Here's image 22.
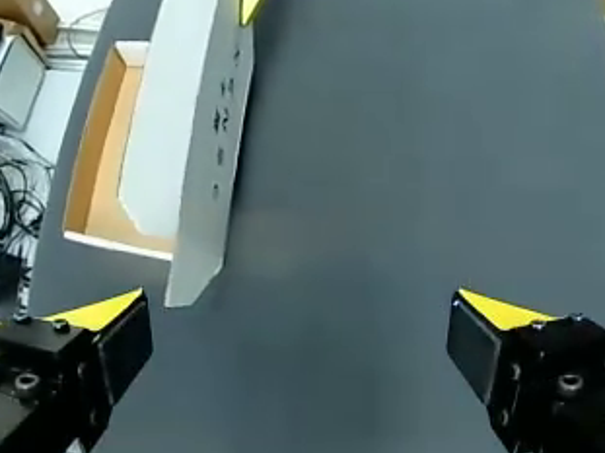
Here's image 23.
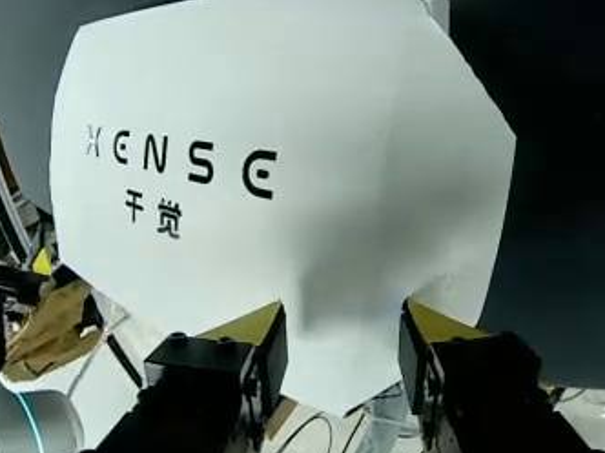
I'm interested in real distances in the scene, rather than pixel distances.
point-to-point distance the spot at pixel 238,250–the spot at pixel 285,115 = 5.2 centimetres
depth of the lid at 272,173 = 12.1 centimetres
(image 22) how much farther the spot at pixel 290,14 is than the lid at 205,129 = 18.0 centimetres
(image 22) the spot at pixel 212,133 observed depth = 24.6 centimetres
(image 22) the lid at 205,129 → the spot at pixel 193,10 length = 6.9 centimetres
